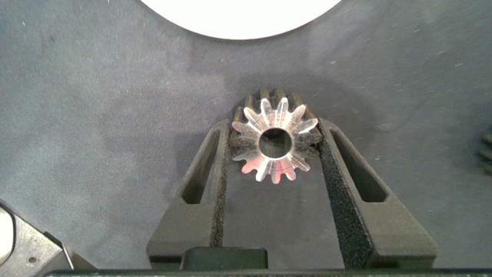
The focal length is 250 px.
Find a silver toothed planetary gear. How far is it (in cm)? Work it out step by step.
Location: (275, 135)
Edge pixels: (233, 129), (317, 142)
Apparent size = √((317 - 233)² + (142 - 129)²) = 85 px
Physical size ≈ 3.9 cm
Depth = focal length × physical size / apparent size = 250 × 3.9 / 85 = 11.5 cm
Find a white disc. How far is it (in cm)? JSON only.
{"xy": [233, 19], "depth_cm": 11.5}
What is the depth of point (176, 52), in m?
0.126
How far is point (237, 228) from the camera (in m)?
0.165
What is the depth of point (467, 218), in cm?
15.4
